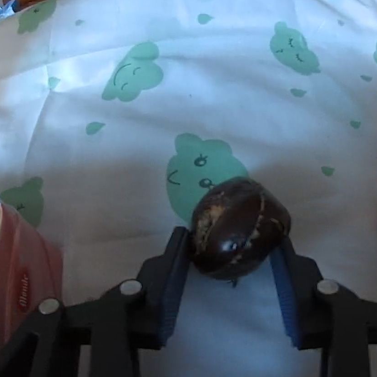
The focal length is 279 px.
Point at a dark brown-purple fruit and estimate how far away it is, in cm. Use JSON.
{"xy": [240, 232], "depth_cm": 9.6}
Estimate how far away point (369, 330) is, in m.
0.062
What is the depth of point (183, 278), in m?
0.095
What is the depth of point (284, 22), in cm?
24.5
